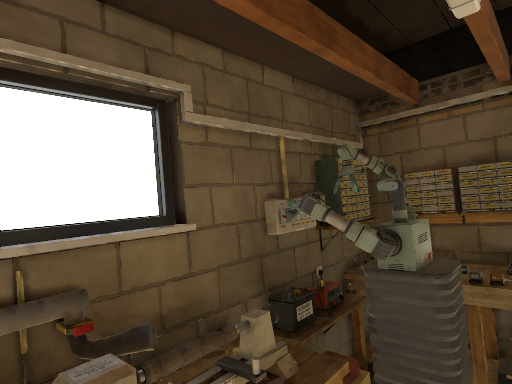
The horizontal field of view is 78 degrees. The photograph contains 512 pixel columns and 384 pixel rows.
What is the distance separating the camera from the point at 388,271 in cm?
144.3

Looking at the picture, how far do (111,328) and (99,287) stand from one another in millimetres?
174

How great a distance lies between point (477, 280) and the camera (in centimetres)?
202.3

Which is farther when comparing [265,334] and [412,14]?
[412,14]

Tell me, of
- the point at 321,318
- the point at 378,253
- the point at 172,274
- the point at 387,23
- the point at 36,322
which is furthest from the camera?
the point at 387,23

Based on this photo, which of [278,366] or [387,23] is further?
[387,23]

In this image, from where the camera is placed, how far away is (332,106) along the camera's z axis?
9.101 feet

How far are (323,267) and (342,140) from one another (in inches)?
43.52

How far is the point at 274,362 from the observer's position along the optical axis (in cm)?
116.4

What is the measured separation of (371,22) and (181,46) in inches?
60.42

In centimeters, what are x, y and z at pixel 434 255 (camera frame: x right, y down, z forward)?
(152.6, 54.3, 272.1)

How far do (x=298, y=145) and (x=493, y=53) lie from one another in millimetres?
1258

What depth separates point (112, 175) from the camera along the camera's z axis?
143.8 centimetres

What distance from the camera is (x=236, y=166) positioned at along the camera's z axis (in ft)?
6.08

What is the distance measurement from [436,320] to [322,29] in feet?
4.70

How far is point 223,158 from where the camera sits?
1.78 m

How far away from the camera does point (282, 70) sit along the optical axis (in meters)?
2.22

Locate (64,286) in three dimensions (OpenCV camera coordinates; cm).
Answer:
(-69.9, 34.5, 116.1)

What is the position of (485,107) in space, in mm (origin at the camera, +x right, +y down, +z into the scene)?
(1764, -649, 2446)

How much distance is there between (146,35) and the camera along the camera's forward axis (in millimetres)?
1497

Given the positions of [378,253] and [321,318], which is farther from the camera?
[321,318]

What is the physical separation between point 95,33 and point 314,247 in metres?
1.86

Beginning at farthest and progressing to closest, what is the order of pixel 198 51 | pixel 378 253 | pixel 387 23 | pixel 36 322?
pixel 387 23, pixel 198 51, pixel 378 253, pixel 36 322
